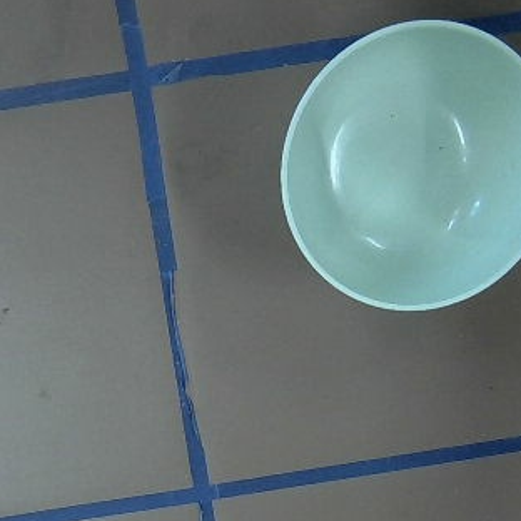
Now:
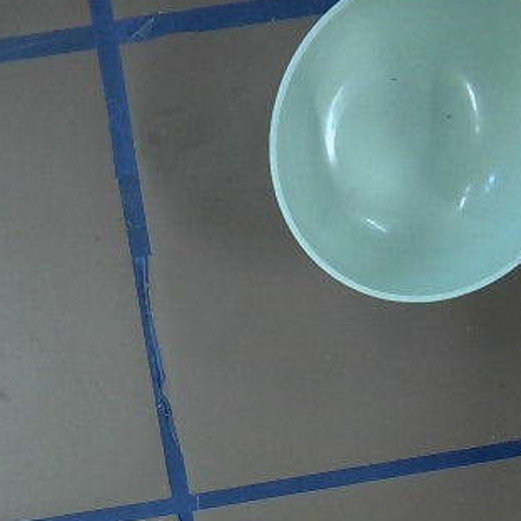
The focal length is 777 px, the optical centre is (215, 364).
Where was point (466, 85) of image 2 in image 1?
[454, 122]
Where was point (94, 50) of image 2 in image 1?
[129, 92]
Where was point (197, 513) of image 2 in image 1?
[217, 502]
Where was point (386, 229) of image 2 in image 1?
[384, 247]
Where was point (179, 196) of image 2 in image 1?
[202, 217]
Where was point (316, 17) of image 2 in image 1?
[324, 63]
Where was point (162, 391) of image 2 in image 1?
[186, 391]
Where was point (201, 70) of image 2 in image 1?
[222, 109]
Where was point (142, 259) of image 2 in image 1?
[169, 273]
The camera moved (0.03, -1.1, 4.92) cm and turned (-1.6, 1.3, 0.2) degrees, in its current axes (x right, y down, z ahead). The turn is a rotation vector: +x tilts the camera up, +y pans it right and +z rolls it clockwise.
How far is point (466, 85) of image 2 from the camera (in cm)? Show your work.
Match in image 1: (454, 122)
Lens distortion: small
With the camera's turn undone = (454, 122) rotated by (1.6, -1.3, -0.2) degrees = (436, 99)
Parallax in x = 436 − 466 = -30 px
Pixels from centre = 436 − 215 = 221 px
Depth = (focal length × move right − pixels from centre × move ahead) / parallax = (777 × 0.03 − 221 × 4.92) / (-30) = (23.31 − 1087.32) / (-30) = -1064.01 / (-30) = 35.5 cm
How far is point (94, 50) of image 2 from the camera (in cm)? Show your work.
Match in image 1: (129, 92)
Lens distortion: small
With the camera's turn undone = (129, 92) rotated by (1.6, -1.3, -0.2) degrees = (109, 67)
Parallax in y = 67 − 50 = 17 px
Pixels from centre = 67 − 364 = -297 px
Depth = (focal length × move down − pixels from centre × move ahead) / parallax = (777 × (-1.1) − (-297) × 4.92) / 17 = (-854.7 − (-1461.24)) / 17 = 606.54 / 17 = 35.7 cm
